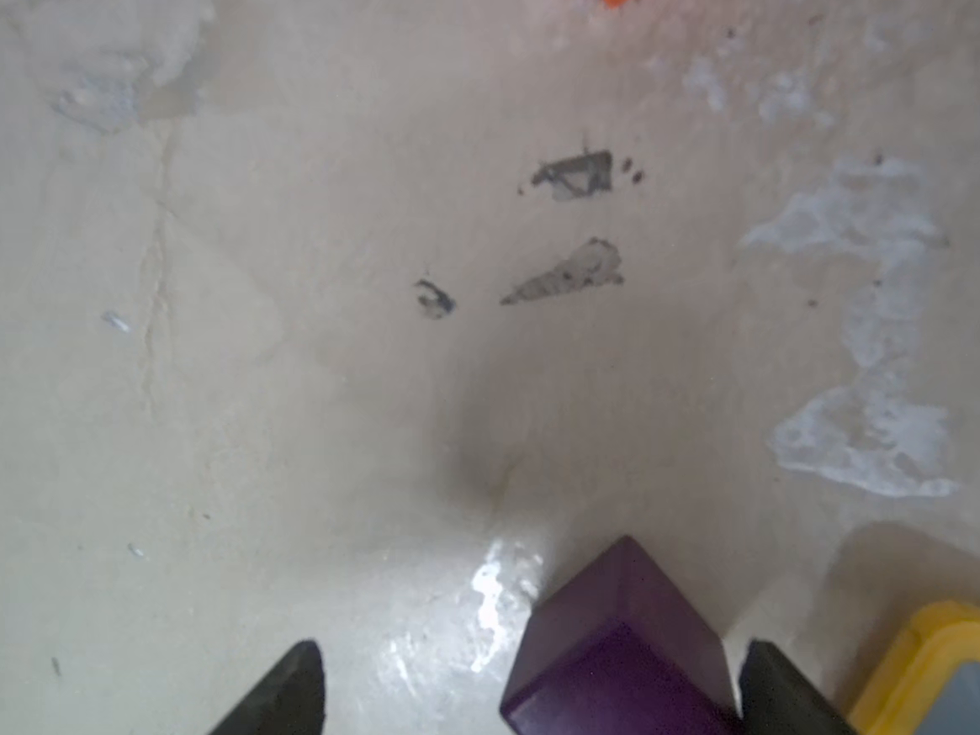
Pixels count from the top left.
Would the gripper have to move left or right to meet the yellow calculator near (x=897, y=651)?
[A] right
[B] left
[A] right

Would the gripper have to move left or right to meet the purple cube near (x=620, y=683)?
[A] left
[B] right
[B] right

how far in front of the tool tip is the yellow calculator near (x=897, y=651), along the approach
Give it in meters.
0.007 m

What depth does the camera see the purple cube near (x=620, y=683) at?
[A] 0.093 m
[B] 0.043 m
[A] 0.093 m

